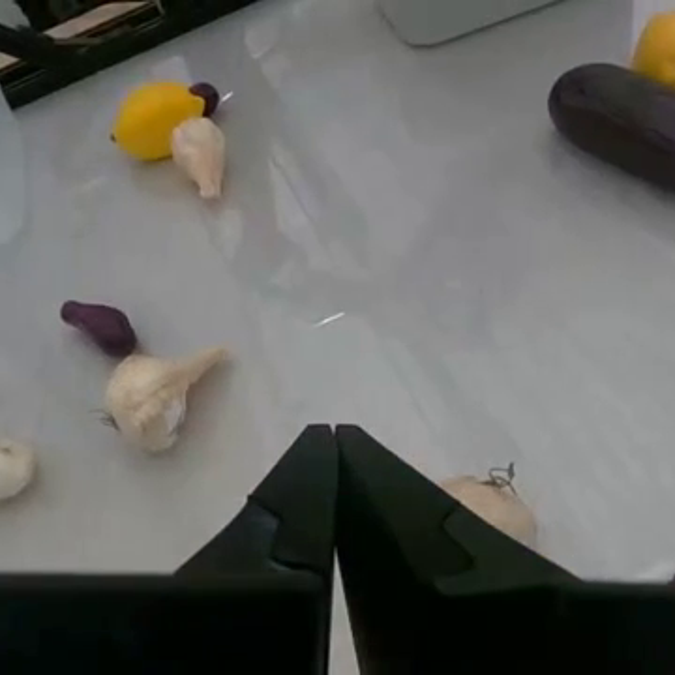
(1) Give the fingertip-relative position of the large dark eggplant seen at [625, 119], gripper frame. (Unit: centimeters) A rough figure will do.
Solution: 17 right; 5 up; 23 forward
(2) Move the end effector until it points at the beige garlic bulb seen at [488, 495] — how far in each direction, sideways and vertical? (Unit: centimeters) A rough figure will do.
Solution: 6 right; 6 down
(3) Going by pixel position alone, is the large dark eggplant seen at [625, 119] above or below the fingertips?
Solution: above
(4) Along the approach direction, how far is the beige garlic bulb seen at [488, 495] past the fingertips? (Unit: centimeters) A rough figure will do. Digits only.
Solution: 8
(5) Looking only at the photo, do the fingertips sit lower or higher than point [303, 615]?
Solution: higher
